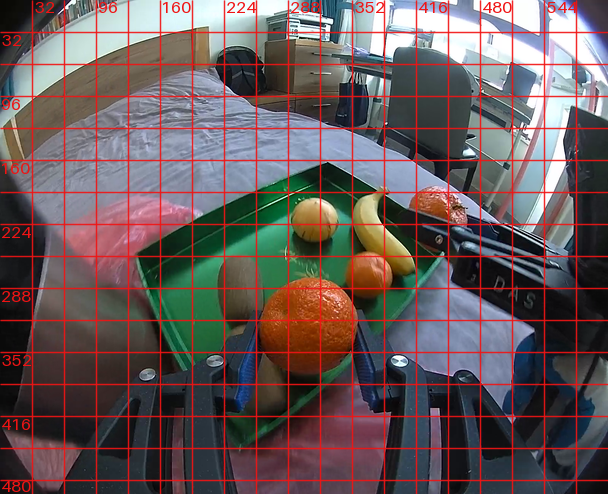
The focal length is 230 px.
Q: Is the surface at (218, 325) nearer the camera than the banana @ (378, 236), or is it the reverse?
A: the surface at (218, 325)
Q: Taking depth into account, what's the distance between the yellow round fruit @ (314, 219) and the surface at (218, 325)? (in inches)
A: about 5.7 inches
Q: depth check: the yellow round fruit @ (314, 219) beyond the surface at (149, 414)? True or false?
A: true
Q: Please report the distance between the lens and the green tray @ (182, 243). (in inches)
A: about 9.6 inches
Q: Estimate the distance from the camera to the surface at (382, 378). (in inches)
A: about 2.6 inches
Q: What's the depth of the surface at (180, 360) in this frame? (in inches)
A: about 5.7 inches
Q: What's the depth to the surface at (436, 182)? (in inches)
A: about 15.2 inches
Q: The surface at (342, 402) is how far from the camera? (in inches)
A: about 5.5 inches
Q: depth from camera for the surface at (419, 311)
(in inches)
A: about 8.2 inches
